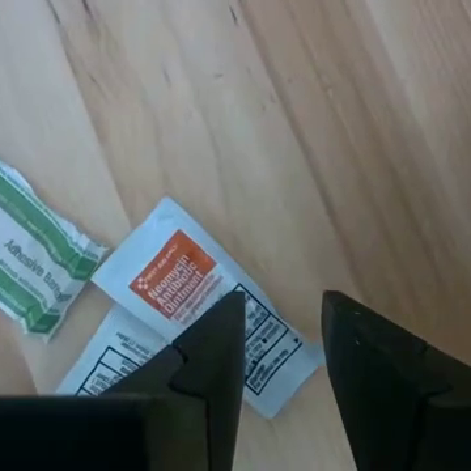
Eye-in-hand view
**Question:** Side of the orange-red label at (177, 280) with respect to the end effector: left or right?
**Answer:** Easy: left.

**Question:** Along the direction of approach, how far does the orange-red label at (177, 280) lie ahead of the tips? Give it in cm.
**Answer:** About 1.3 centimeters along the axis.

